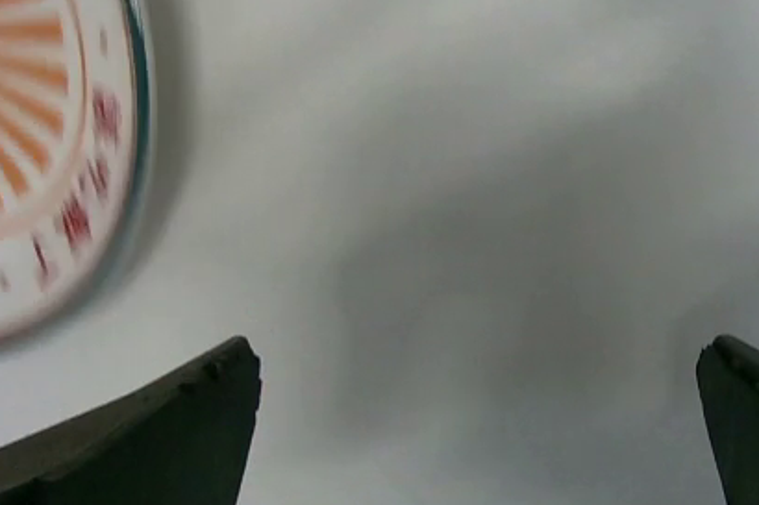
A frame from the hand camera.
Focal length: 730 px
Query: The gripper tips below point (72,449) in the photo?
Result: No.
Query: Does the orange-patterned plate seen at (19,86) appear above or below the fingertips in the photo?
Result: The orange-patterned plate seen at (19,86) appears above the fingertips in the photo.
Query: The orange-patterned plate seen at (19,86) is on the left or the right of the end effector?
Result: Going by the photo, left.
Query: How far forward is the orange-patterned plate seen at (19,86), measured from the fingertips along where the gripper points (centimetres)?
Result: The orange-patterned plate seen at (19,86) is 7.8 centimetres ahead.
